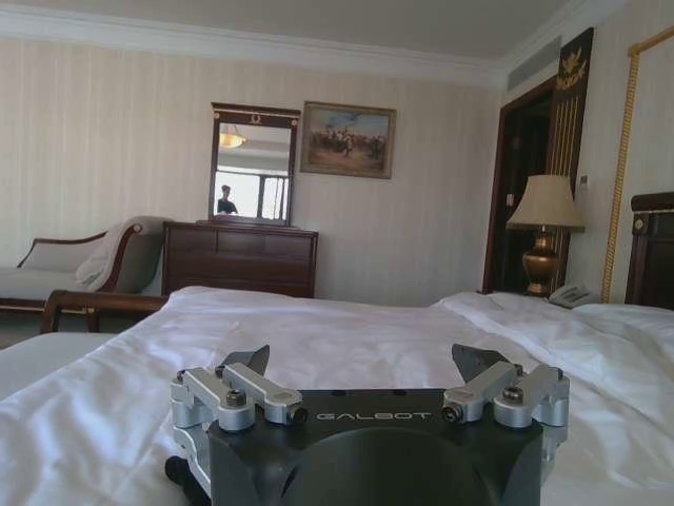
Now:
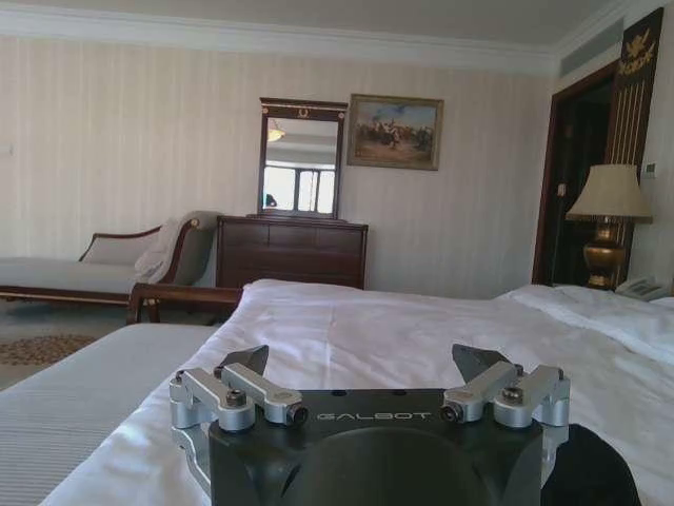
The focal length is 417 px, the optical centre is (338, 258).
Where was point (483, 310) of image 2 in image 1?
[406, 317]
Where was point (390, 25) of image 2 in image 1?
[342, 35]
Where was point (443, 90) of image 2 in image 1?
[396, 100]
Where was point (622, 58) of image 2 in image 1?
[560, 74]
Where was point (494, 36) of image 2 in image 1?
[444, 49]
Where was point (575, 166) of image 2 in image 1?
[522, 176]
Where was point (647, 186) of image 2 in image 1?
[580, 196]
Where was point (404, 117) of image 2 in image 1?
[358, 125]
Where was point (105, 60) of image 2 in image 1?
[49, 59]
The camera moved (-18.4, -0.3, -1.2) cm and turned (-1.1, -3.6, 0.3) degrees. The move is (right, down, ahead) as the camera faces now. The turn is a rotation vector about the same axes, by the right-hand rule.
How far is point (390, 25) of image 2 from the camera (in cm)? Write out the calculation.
In image 1: (342, 35)
Lens distortion: small
With the camera's turn undone = (342, 35) rotated by (1.1, 3.6, -0.3) degrees = (367, 24)
Disparity in x = 367 − 390 = -23 px
Pixels from centre = 367 − 338 = 29 px
Depth = (focal length × move right − pixels from centre × move ahead) / disparity = (417 × (-18.4) − 29 × (-1.2)) / (-23) = (-7672.8 − (-34.8)) / (-23) = -7638 / (-23) = 332.1 cm
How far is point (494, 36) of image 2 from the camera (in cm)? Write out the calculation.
In image 1: (444, 49)
Lens distortion: small
With the camera's turn undone = (444, 49) rotated by (1.1, 3.6, -0.3) degrees = (472, 34)
Disparity in x = 472 − 494 = -22 px
Pixels from centre = 472 − 338 = 134 px
Depth = (focal length × move right − pixels from centre × move ahead) / disparity = (417 × (-18.4) − 134 × (-1.2)) / (-22) = (-7672.8 − (-160.8)) / (-22) = -7512 / (-22) = 341.5 cm
